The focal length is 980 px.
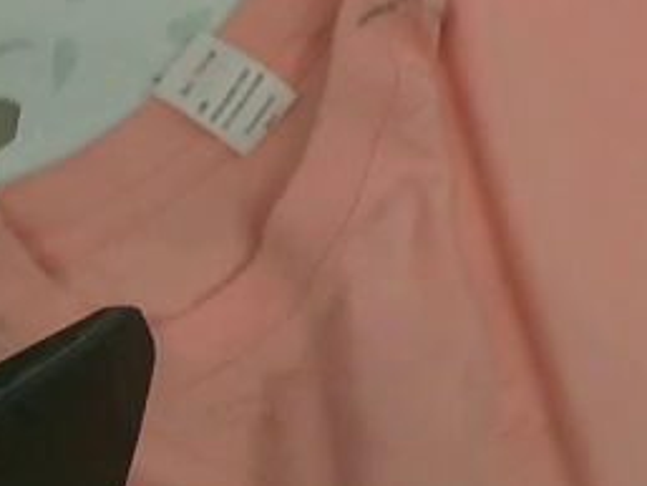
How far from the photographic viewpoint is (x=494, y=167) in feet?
1.048

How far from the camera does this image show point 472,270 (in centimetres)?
31.8

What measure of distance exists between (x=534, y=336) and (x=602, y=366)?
2.7 cm

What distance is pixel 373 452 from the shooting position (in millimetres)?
311

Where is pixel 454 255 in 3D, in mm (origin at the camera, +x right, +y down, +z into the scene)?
(43, 4, 316)

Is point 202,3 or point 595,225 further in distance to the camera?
point 595,225

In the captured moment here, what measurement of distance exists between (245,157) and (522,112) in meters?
0.092

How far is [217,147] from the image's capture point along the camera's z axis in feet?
0.998

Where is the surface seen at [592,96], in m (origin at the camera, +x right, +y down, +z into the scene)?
(0.092, -0.050, 0.326)

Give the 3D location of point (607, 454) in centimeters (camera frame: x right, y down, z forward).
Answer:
(9.6, 7.1, 32.6)

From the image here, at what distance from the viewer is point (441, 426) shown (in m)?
0.315

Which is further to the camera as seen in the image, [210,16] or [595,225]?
[595,225]

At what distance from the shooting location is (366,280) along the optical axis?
0.311 meters

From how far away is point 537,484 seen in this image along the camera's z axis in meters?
0.321

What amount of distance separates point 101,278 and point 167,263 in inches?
0.73

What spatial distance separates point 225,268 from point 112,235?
3.4cm

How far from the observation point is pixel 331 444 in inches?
12.18

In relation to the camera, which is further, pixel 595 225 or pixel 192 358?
pixel 595 225

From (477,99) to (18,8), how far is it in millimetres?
141

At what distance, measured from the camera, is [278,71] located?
0.307 meters

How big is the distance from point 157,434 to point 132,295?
4.1 centimetres
